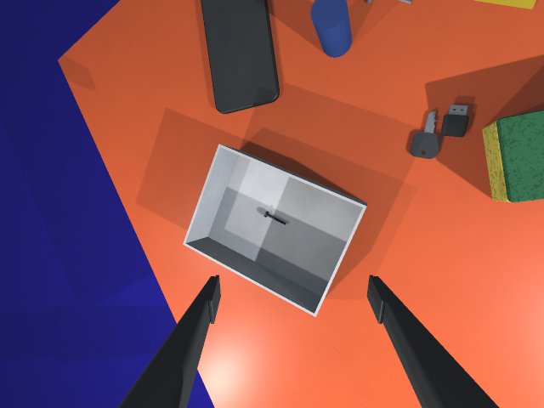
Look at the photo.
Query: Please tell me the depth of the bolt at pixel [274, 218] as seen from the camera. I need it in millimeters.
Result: 337mm
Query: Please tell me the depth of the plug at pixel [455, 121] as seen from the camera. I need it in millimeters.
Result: 279mm
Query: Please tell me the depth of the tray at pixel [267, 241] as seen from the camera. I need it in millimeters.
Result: 346mm
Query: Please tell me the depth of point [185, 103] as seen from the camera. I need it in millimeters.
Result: 374mm
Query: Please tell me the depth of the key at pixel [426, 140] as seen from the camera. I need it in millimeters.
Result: 291mm
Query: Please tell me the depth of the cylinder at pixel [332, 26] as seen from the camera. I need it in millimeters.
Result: 258mm
